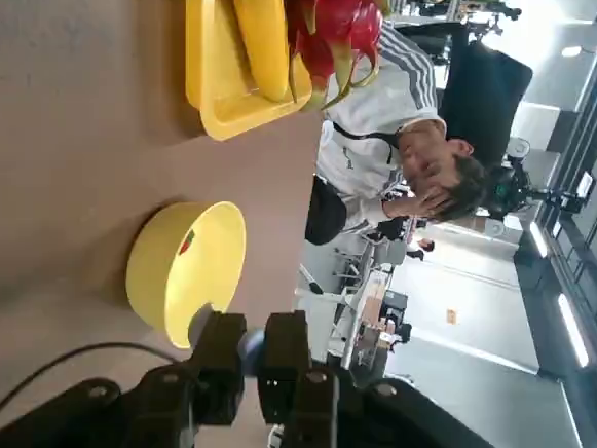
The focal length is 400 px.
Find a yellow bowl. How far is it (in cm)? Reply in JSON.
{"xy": [187, 257], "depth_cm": 35.6}
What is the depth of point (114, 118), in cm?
24.8
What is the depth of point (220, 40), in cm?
32.7
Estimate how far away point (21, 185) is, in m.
0.202
